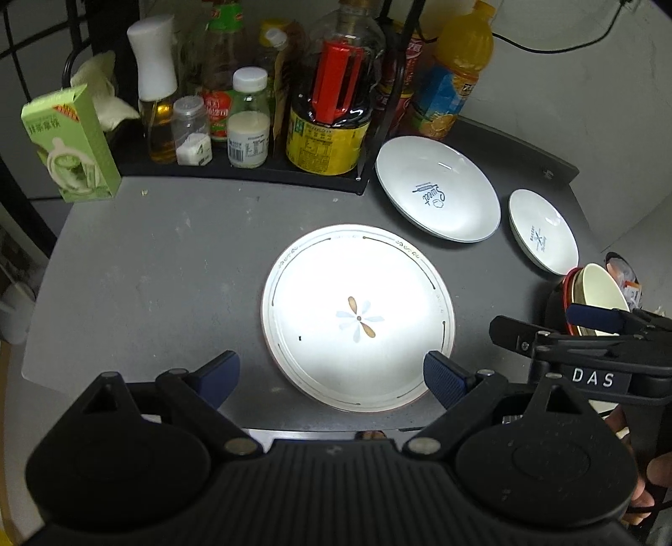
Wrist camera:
Going straight from the flower motif at pixel x=358, y=316 to the grey table at pixel x=167, y=261 covers 21.9 cm.
The camera sees the black rack at pixel x=274, y=174 at a depth of 37.1 cm.
The camera's distance to the red bowl at pixel x=567, y=287 comes out to 31.4 cm.
The picture puts the flower motif at pixel x=358, y=316 at a depth of 32.3 cm.
Comparing point x=111, y=109 with point x=505, y=200, the nearer to the camera is point x=111, y=109.
The z-distance from the camera to point x=323, y=221 is 37.5 cm.
From the lens, point x=220, y=117 is about 34.0 cm away.
